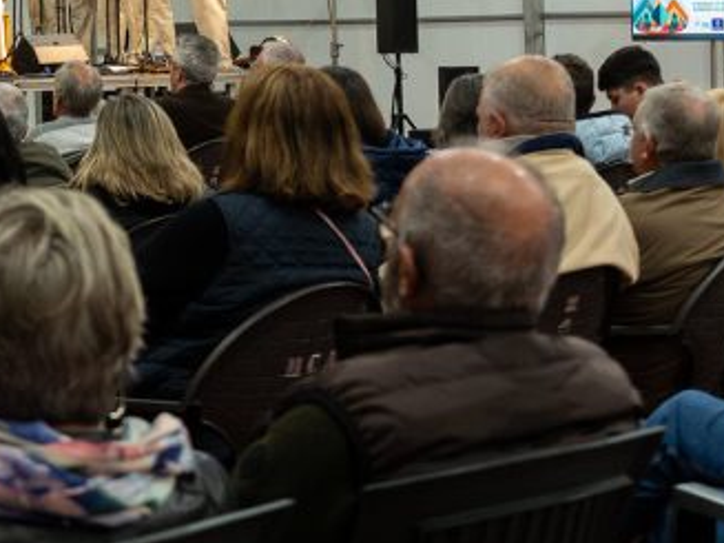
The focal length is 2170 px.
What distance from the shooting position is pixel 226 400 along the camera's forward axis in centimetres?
369

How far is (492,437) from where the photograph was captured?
2.35 m

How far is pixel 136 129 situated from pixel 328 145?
86 centimetres

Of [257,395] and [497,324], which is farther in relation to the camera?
[257,395]

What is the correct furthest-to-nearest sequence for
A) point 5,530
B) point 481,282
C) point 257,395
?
point 257,395 → point 481,282 → point 5,530

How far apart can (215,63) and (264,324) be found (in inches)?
168

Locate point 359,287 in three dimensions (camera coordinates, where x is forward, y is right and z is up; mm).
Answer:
(3732, -5, -26)

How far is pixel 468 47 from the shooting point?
59.0ft

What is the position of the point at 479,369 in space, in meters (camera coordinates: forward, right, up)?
(2.36, 0.12, -0.10)

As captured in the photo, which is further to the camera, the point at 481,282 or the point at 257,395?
the point at 257,395

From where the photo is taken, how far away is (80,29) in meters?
15.6

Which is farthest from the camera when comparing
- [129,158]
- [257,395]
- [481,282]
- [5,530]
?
[129,158]

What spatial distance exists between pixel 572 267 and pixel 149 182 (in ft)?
3.05

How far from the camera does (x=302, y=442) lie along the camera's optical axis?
2.27 m

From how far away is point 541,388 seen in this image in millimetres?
2396

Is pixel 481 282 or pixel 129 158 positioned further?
pixel 129 158

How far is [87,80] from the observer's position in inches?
295

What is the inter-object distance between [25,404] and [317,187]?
6.56 feet

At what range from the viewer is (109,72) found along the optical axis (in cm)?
1443

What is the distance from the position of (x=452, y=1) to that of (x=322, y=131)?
1430cm

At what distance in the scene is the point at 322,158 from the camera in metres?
3.89

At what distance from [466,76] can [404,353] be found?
5054mm

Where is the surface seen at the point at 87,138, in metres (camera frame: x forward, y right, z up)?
(7.07, -0.89, 0.44)
